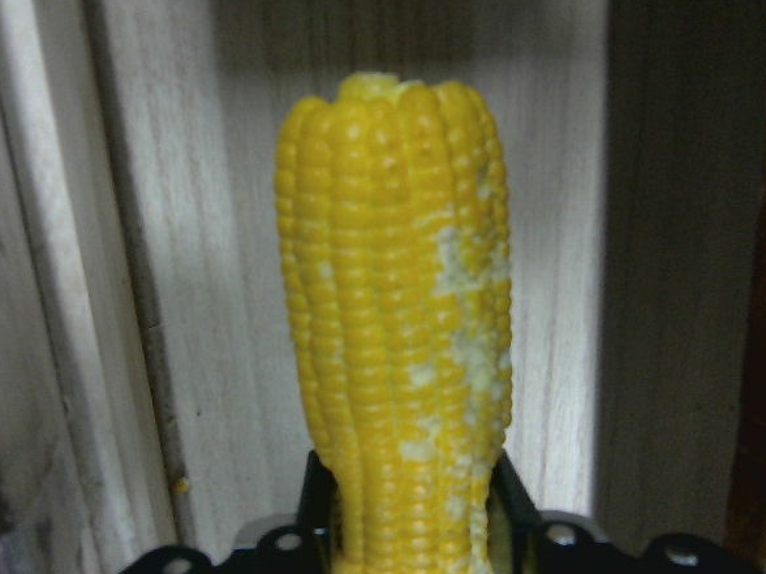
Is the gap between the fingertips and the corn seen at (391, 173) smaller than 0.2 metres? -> Yes.
